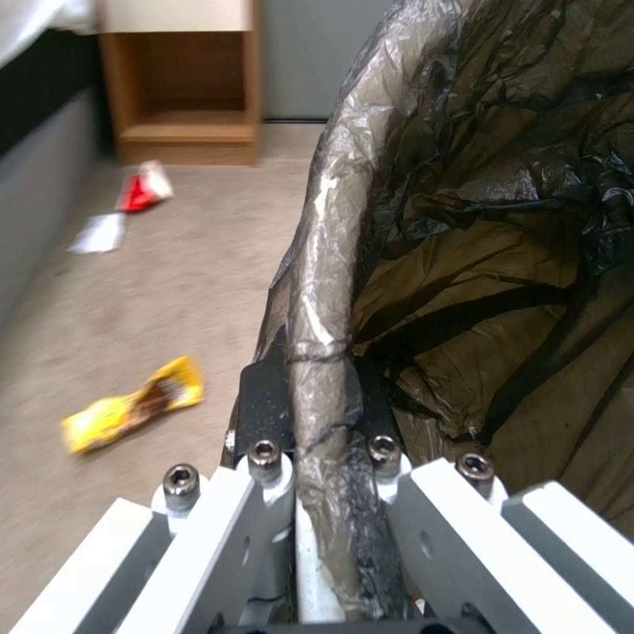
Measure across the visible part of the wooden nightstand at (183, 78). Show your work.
True span: about 40.0 cm
Edges: (106, 78), (259, 78)
Span in the image = 259 - 106 = 153 px
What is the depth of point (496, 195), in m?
0.191
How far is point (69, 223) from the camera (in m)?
1.013
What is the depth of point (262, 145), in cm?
134.0
